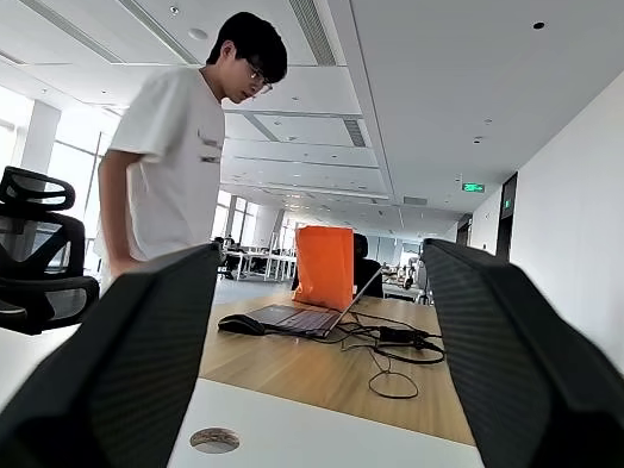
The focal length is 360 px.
Measure the width of the sleeve near x=153, y=122 from the image.
A) 7 centimetres
B) 14 centimetres
B
How much distance separates the camera from the laptop near x=285, y=318?
A) 85 centimetres
B) 174 centimetres
C) 42 centimetres
D) 356 centimetres
A
Compare the depth of the sleeve near x=153, y=122 and the orange bag. Which is farther?
A) the sleeve
B) the orange bag
B
The mouse is how far from the camera?
A) 73 centimetres
B) 156 centimetres
A
Before I go further, how long is the sleeve near x=153, y=122?
A) 14 centimetres
B) 21 centimetres
B
